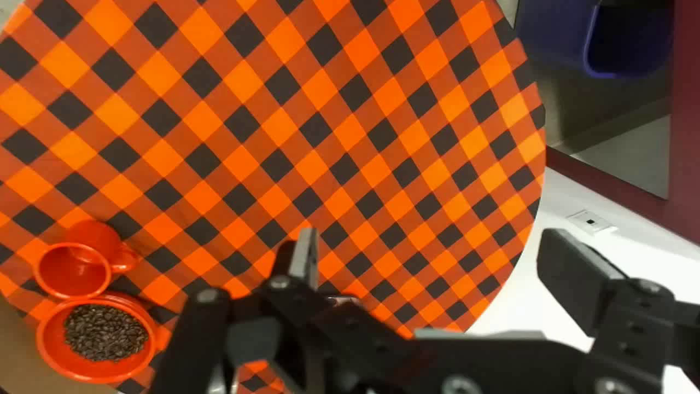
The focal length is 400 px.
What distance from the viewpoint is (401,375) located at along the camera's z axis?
77 mm

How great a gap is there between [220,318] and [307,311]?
0.021 metres

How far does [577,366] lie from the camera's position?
0.289ft

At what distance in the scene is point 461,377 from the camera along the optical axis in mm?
75

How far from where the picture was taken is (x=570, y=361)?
3.53 inches

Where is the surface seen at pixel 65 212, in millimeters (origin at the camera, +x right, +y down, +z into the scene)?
(-271, 13, 379)

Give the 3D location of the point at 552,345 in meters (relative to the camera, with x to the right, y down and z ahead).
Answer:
(0.048, 0.035, 0.096)

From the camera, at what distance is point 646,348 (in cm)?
8.6

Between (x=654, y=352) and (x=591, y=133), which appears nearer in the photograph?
(x=654, y=352)

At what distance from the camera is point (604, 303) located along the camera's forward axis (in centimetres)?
12.3

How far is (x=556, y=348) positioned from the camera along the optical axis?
94 mm

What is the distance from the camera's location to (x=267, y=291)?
0.367 feet

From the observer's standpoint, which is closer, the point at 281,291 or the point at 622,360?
the point at 622,360

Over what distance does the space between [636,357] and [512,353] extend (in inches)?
0.94

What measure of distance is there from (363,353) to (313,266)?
0.055 metres

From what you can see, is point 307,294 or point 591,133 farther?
point 591,133

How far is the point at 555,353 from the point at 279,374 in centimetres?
7.2
